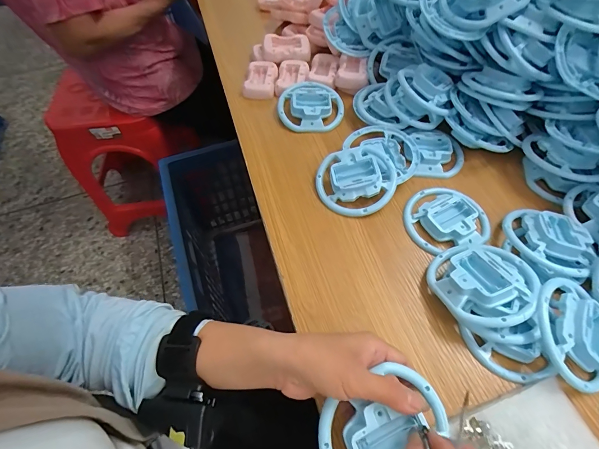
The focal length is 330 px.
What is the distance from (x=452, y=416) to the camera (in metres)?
0.308

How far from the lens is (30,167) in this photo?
140.1 cm

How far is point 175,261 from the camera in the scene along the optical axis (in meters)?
1.192

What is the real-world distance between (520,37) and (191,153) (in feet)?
2.451

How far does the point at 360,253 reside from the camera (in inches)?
15.46

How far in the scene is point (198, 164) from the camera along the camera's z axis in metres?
0.927

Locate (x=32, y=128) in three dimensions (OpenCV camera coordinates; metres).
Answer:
(-1.268, -0.457, 1.553)

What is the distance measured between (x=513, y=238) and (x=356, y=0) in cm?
43.6

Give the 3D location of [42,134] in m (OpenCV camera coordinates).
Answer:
(-1.199, -0.420, 1.522)

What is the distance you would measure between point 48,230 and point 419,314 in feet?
4.586

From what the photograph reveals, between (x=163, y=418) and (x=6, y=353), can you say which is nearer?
(x=6, y=353)

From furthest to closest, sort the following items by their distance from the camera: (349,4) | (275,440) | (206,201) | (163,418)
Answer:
1. (206,201)
2. (349,4)
3. (275,440)
4. (163,418)

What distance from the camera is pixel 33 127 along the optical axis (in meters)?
1.551

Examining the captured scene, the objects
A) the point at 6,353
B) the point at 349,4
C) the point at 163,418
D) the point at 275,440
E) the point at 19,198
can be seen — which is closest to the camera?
the point at 6,353

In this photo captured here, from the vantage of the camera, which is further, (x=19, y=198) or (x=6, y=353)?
(x=19, y=198)

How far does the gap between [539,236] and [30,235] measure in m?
1.556

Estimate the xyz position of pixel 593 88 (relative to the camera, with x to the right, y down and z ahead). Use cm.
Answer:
(35.1, -16.2, 38.9)

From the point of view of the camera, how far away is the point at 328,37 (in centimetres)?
55.4

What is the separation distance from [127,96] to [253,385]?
0.863 meters

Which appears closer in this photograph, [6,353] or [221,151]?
[6,353]

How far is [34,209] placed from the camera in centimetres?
130.8

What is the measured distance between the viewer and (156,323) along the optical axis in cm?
28.5

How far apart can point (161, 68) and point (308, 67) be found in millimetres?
492
